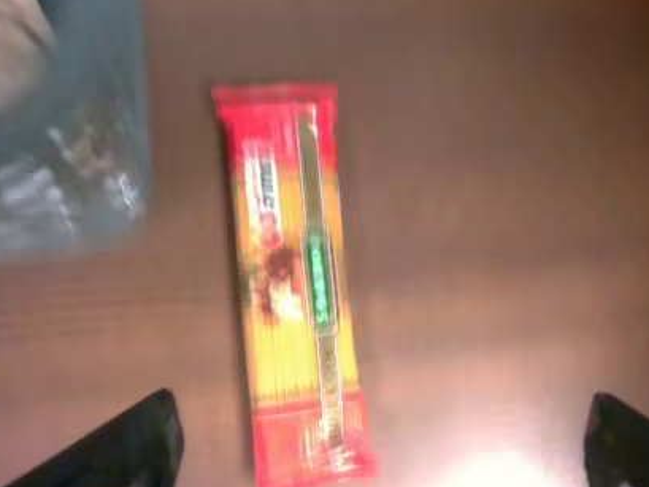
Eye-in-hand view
| point [481, 78]–point [521, 329] distance (millimetres) | 247 |
| point [457, 165] z-depth (millimetres) | 472 |
| nearer item, point [481, 78] vs point [119, 308] | point [119, 308] |
| point [564, 452] depth from viewpoint (millimetres) | 429 |
| point [327, 330] z-depth (millimetres) | 404 |
| point [521, 329] depth from viewpoint (millimetres) | 447 |
| point [419, 333] camera range (millimetres) | 438 |
